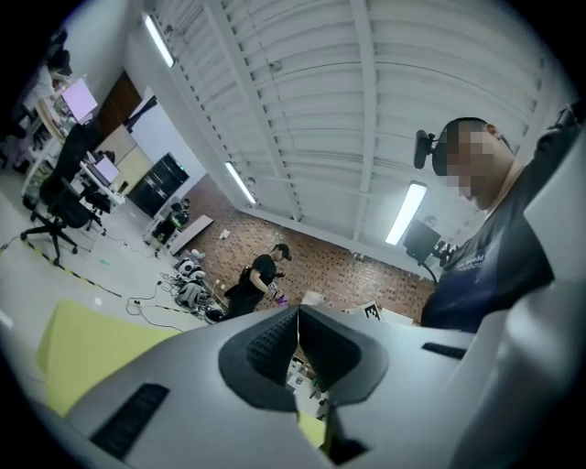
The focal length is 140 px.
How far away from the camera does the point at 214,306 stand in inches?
96.04

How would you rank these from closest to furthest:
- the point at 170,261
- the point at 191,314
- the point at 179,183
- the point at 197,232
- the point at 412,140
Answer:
the point at 412,140 → the point at 191,314 → the point at 170,261 → the point at 197,232 → the point at 179,183

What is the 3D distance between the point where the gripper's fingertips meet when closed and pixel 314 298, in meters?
2.418

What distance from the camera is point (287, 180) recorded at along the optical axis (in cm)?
247.4

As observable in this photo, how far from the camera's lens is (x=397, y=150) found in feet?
4.137

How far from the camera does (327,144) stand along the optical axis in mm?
1688

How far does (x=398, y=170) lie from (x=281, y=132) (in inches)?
69.60

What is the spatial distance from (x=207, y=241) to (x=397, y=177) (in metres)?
4.909

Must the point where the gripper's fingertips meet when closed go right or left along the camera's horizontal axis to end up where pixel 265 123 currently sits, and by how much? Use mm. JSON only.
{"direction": "left", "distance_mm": 478}

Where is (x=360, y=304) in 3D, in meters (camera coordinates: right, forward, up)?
(1.136, 2.185, -1.220)

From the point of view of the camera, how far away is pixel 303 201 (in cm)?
311.4

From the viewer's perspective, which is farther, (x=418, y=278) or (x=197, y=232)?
(x=197, y=232)

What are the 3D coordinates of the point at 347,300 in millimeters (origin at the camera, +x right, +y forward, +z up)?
(923, 2281, -1173)

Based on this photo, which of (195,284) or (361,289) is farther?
(361,289)

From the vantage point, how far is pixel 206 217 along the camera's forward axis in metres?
4.541

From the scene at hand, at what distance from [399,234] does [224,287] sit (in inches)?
144.52

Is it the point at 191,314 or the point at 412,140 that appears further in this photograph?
the point at 191,314

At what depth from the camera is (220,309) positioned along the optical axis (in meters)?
2.472

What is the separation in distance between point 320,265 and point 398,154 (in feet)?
7.526

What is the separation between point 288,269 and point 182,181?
814.9cm

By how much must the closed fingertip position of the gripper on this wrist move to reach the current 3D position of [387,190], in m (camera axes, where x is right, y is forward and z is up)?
(1.331, 1.651, 0.724)

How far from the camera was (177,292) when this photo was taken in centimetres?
184.9

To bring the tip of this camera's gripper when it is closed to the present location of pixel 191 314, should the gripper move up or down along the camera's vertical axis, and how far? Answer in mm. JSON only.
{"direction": "down", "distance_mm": 1139}

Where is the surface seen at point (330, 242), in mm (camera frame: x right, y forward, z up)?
(750, 3005, -143)

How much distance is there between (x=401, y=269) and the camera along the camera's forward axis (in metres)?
2.285

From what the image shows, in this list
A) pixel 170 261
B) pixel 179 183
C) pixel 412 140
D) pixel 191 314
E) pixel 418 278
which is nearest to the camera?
pixel 412 140

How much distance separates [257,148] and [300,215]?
6.209ft
